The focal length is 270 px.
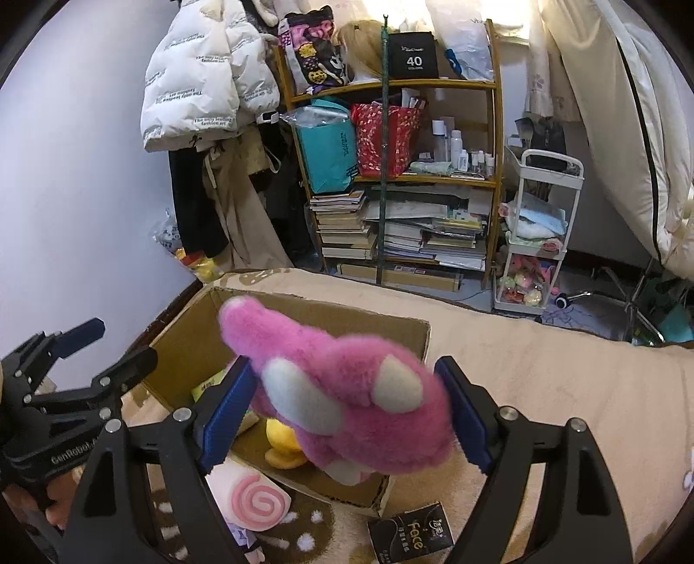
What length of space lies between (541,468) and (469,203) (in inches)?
34.32

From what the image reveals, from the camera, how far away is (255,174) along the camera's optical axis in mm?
932

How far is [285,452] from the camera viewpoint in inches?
7.94

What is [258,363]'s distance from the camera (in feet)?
0.33

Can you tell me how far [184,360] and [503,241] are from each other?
1097 millimetres

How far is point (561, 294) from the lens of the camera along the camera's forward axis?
0.80 meters

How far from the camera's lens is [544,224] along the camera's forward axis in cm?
60.8

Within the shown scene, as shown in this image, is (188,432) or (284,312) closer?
(188,432)

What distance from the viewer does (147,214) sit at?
2.870 ft

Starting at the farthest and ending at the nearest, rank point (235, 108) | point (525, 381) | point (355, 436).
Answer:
point (235, 108), point (525, 381), point (355, 436)

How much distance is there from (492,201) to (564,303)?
0.48 meters

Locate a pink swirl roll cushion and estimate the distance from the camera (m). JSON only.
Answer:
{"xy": [250, 499], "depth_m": 0.149}

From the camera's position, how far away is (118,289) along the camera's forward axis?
2.702 feet

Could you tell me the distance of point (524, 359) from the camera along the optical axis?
10.57 inches

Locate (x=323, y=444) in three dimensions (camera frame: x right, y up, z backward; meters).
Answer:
(-0.009, -0.063, -0.096)

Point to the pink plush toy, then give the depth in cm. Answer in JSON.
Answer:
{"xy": [347, 404], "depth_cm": 8.9}

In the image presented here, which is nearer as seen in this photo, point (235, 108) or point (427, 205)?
point (235, 108)

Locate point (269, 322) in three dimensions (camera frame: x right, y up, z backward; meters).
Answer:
(-0.031, -0.014, -0.106)

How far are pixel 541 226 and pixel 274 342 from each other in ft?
2.64
